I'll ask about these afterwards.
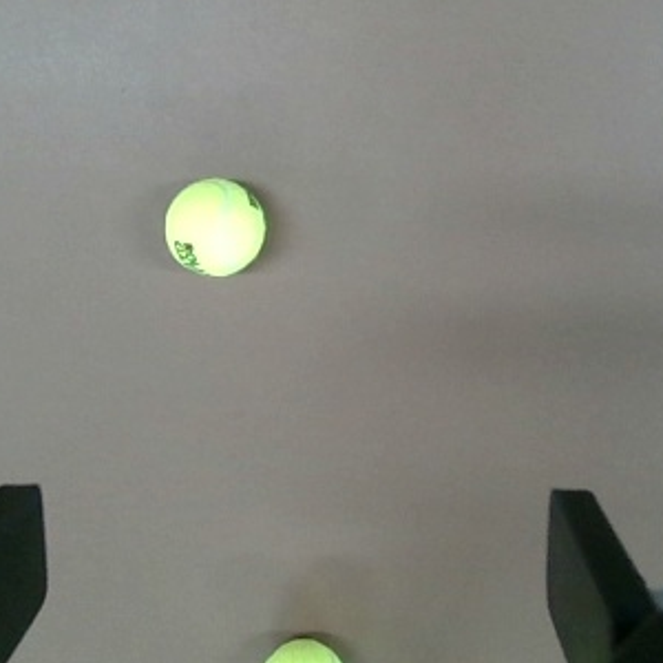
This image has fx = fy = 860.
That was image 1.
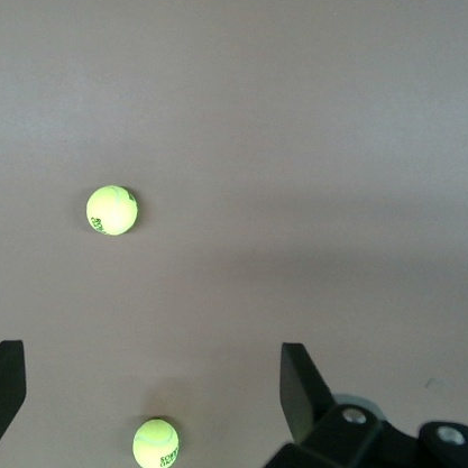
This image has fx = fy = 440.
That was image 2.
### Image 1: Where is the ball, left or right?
left

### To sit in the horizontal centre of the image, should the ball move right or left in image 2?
right

